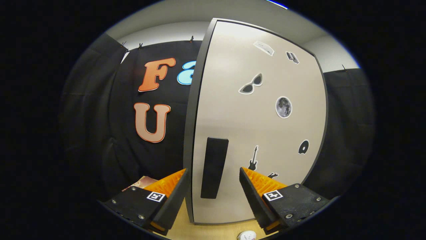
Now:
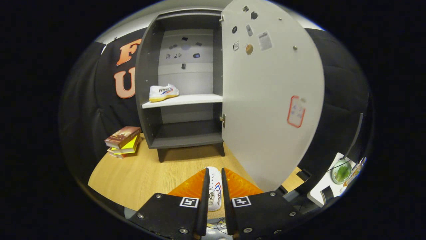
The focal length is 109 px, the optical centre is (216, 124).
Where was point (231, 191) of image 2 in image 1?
on the gripper
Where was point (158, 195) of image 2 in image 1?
on the gripper
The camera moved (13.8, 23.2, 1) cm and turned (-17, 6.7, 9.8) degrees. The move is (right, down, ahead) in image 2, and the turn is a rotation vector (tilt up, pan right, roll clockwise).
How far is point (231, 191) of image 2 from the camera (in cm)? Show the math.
In image 1: it moves with the camera, so can't triangulate
Estimated depth ≈ 8.4 cm
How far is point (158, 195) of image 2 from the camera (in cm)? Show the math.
In image 1: it moves with the camera, so can't triangulate
Estimated depth ≈ 6.2 cm
